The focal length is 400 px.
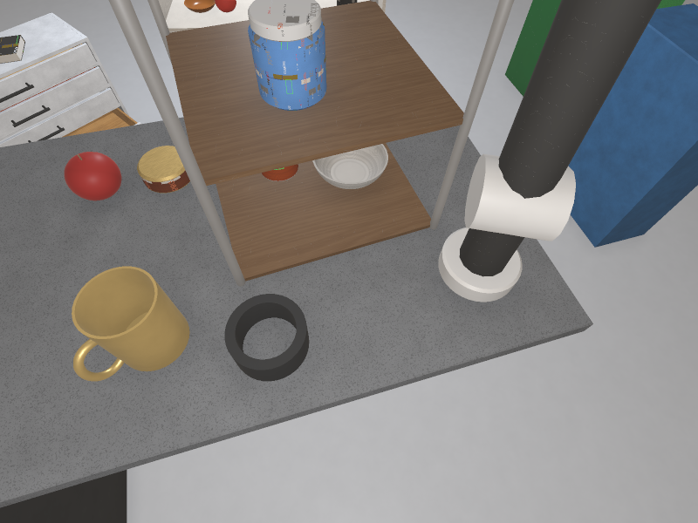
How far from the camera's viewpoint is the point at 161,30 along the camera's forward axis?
54.6 centimetres

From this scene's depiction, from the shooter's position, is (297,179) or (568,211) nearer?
(568,211)

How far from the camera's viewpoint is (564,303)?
0.578m

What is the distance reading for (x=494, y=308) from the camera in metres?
0.572

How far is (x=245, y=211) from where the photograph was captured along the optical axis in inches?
25.55

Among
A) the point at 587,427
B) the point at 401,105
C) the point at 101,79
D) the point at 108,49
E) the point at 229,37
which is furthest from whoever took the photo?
the point at 108,49

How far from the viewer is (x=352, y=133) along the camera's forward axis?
453 mm

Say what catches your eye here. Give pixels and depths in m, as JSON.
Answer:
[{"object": "can", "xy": [162, 170], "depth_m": 0.657}, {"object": "bowl", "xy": [353, 167], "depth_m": 0.701}, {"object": "mug", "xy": [120, 311], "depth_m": 0.518}]

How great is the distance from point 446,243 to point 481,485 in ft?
2.997

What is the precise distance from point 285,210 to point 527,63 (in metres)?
1.962

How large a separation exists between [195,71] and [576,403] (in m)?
1.399

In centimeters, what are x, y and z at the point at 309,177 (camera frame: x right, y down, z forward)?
(-6.9, -14.6, 69.2)

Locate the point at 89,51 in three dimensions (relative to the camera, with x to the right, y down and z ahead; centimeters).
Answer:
(-99.2, -80.2, 152.1)

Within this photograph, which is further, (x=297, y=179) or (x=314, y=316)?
(x=297, y=179)

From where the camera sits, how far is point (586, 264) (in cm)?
157.0

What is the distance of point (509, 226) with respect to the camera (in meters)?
0.447

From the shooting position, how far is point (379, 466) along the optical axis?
117.5 cm

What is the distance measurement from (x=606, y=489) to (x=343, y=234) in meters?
1.161
